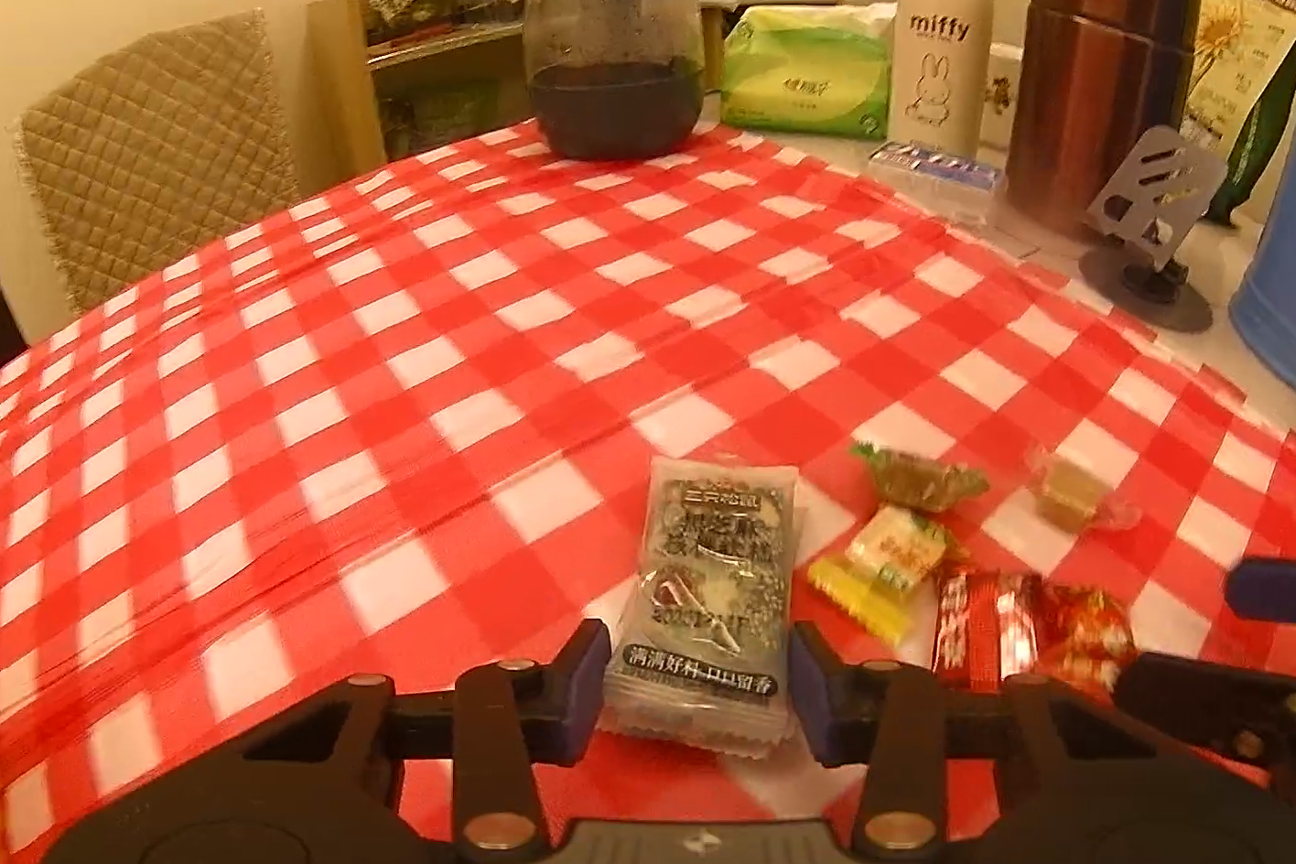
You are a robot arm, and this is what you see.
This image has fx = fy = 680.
Set the gripper width for the grey-black snack packet at pixel 710,596: how wide is it? (Unit: inches) Just the number. 1.4
the depth at the yellow candy at pixel 880,568? (Unit: inches) Just the number. 7.1
the depth at the green candy at pixel 916,481? (Unit: inches) Just the number. 7.7
Of the grey-black snack packet at pixel 710,596 and the red checked tablecloth at pixel 445,367, which sits deeper in the scene? red checked tablecloth
Compare the depth of the white Miffy bottle at pixel 939,37 and the phone stand at pixel 1150,248; which is closer to the camera? phone stand
